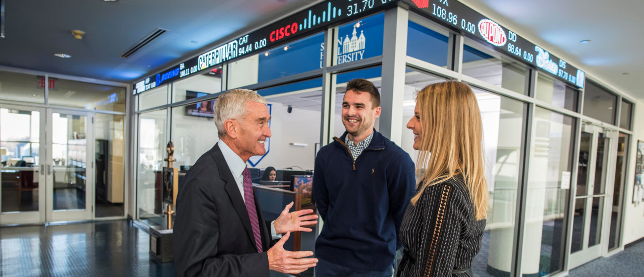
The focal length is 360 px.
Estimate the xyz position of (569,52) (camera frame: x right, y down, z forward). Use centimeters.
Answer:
(286, -99, 416)

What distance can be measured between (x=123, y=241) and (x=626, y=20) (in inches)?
271

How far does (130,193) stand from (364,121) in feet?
23.0

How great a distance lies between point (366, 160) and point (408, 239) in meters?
0.86

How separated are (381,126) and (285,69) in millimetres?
1376

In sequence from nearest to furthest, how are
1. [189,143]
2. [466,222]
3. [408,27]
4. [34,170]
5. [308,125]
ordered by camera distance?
1. [466,222]
2. [408,27]
3. [308,125]
4. [189,143]
5. [34,170]

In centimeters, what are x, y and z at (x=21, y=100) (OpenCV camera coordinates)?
(-557, -69, 665)

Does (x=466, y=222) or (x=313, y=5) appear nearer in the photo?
(x=466, y=222)

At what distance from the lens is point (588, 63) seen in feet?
15.0

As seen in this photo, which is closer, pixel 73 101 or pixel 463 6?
pixel 463 6

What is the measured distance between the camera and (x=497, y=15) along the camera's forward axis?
10.4 ft

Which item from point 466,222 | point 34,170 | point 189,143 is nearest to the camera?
point 466,222

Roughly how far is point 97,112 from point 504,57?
294 inches

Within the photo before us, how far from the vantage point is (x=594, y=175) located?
5.70 m

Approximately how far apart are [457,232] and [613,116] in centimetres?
667

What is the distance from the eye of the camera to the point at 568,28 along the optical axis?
3.41 m

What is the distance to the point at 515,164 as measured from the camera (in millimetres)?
4055

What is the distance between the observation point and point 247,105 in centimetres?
147

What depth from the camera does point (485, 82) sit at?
3289 mm

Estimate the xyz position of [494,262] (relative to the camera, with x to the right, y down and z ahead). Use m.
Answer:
(2.04, 1.46, 4.25)

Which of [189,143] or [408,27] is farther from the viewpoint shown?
[189,143]

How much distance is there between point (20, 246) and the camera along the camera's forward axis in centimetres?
525

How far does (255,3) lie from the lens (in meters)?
3.21
